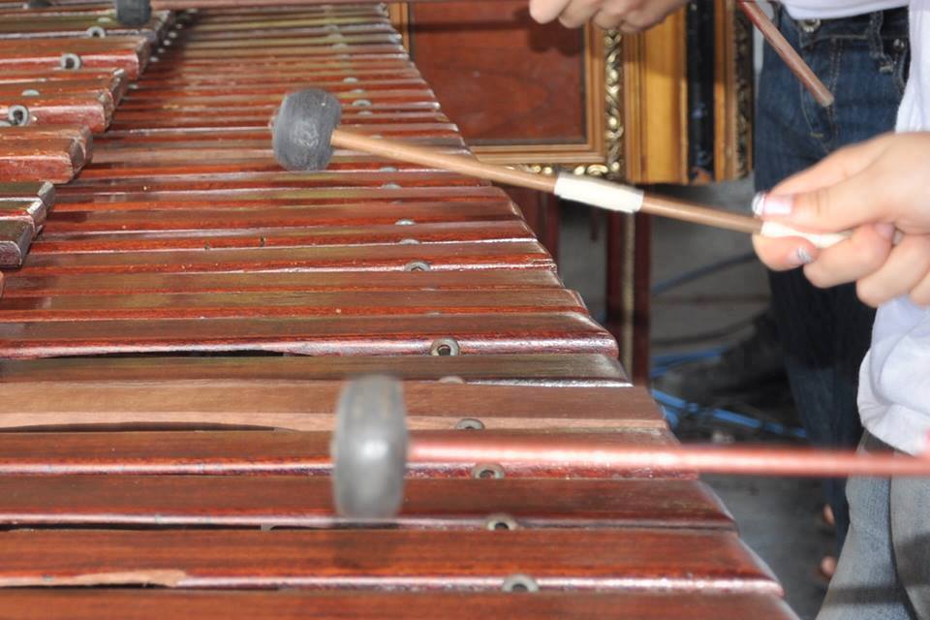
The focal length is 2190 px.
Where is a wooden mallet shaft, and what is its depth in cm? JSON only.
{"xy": [548, 184], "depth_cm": 91.7}
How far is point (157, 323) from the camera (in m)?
1.060
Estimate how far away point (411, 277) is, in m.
1.118
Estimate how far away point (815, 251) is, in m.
0.882
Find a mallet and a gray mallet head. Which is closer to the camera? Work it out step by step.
Mallet: pixel (324, 131), depth ≈ 98.5 cm
Gray mallet head: pixel (370, 449), depth ≈ 71.2 cm
Depths: 71.2 < 98.5
Closer: gray mallet head
